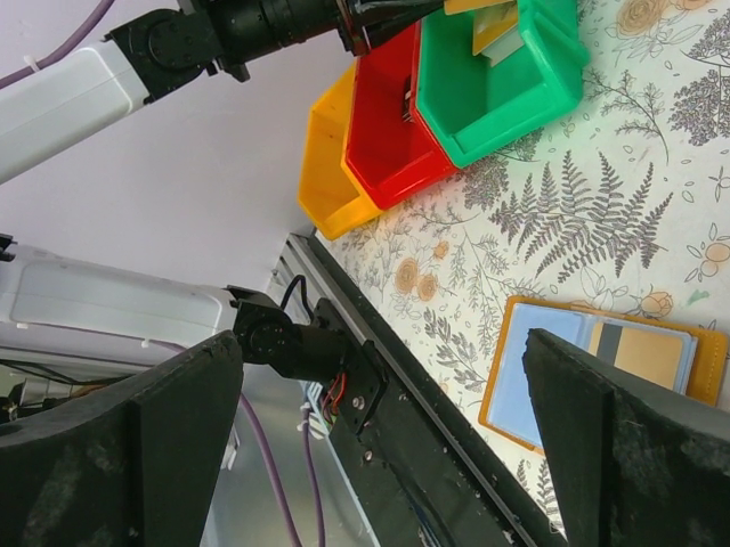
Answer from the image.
Any idea how far the point at (392, 246) is from the tan card at (645, 352) in cm? Digits only.
31.6
Has the tan card at (645, 352) got more than 50cm of space between it and the camera?
no
How far into the scene is the point at (56, 316), counting from the camera in cm? Digits only.
42.3
Find the distance between the point at (258, 95) and the point at (56, 316). (Unit: cm) Digits only.
42.6
distance from the point at (112, 135) to the point at (565, 349) in cm? Digits only.
70.2
depth from camera for the point at (356, 490)
(Unit: cm) Digits only.
49.3
So how far away from us is the point at (432, 74) in this picture in cm? Digits only.
43.2
